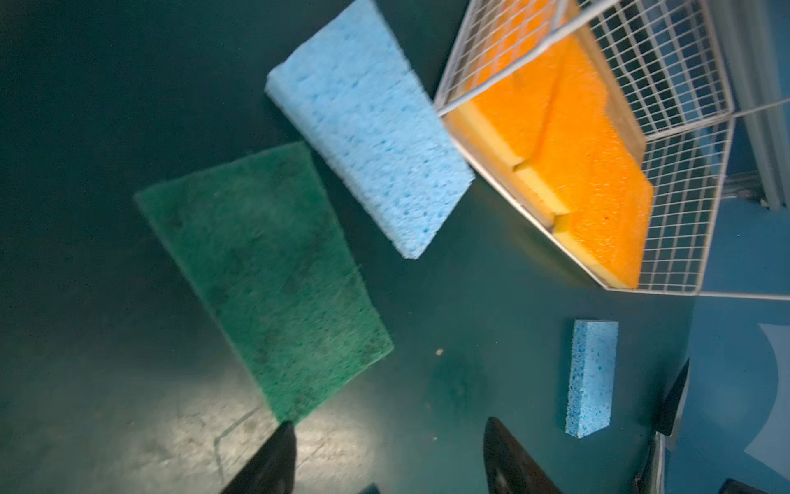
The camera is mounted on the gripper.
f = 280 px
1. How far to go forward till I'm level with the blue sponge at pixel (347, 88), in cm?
10.7cm
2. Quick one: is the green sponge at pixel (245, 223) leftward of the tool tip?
yes
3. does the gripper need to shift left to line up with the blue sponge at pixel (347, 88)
yes
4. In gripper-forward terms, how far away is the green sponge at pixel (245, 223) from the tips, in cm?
6.8cm
